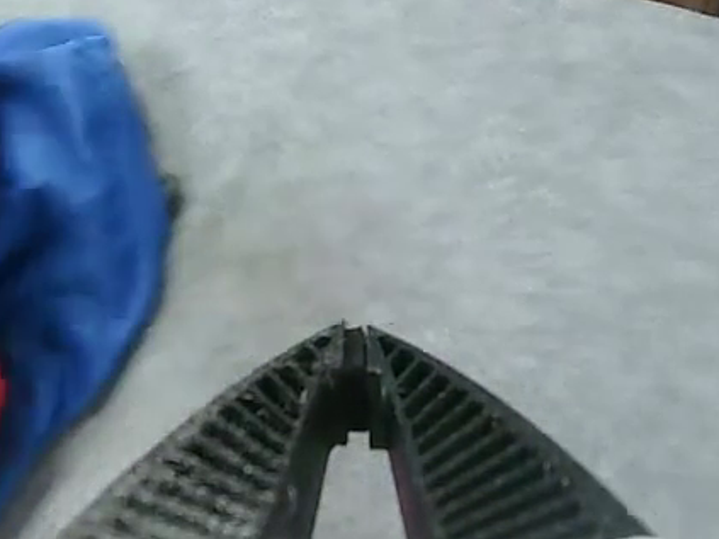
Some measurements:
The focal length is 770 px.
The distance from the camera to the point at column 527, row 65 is 42.9 cm.
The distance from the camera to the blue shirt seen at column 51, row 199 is 39.1 cm.
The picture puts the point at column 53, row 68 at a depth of 40.0 cm.
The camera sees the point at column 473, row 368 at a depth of 37.5 cm.
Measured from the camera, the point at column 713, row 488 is 33.0 cm away.
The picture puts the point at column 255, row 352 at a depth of 40.5 cm.
